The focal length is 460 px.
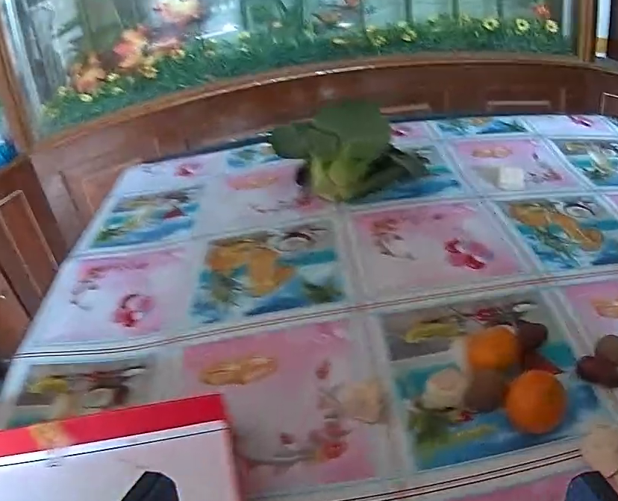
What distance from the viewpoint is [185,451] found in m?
0.231

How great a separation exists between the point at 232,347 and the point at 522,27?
140.3 cm

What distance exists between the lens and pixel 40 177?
4.144ft

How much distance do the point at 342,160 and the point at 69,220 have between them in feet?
3.994

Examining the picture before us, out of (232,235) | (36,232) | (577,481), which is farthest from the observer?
(36,232)

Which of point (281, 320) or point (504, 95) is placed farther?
point (504, 95)

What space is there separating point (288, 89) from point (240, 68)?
157mm

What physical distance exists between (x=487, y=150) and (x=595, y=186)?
0.461 ft

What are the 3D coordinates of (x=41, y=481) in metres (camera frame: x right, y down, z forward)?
(-0.175, 0.131, 0.226)

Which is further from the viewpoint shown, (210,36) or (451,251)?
(210,36)

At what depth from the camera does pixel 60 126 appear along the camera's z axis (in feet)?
4.048

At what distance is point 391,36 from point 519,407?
4.120ft

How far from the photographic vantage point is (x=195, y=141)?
4.196 feet

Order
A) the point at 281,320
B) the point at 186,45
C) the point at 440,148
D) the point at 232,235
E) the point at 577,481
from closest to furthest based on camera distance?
1. the point at 577,481
2. the point at 281,320
3. the point at 232,235
4. the point at 440,148
5. the point at 186,45

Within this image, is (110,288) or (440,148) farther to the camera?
(440,148)

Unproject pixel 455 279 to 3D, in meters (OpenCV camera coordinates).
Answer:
(0.112, 0.020, 0.341)

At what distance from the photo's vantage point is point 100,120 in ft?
3.996

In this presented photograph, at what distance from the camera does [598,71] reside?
1.207 meters

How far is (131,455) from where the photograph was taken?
0.235 m

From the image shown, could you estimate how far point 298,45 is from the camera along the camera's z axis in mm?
1241

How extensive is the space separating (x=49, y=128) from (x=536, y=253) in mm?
1387

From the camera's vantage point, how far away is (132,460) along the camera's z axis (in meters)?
0.232

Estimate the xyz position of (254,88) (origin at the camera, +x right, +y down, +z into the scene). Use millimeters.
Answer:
(-158, -452, 1213)
